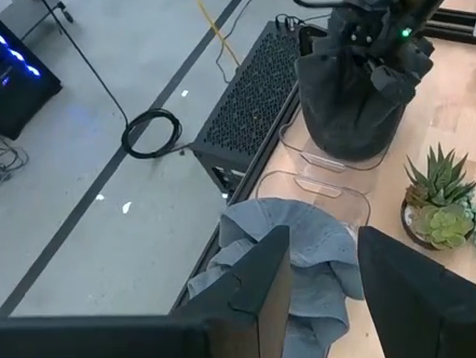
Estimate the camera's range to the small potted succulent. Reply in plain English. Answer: 477 mm.
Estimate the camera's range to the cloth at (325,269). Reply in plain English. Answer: 393 mm.
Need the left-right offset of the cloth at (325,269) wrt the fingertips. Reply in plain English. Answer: Maybe 32 mm to the right.
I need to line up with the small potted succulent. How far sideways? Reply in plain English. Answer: That's 207 mm to the right.
